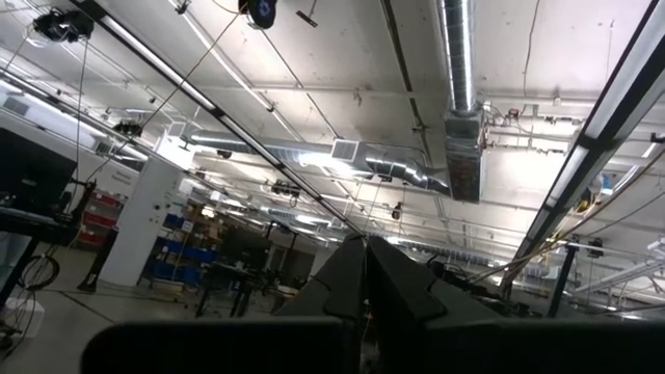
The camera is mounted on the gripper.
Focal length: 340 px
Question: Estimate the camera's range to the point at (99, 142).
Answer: 4.61 m.

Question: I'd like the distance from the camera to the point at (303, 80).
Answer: 3.40 m.

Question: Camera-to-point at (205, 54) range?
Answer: 3.33 m.

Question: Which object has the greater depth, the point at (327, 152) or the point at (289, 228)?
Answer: The point at (289, 228).

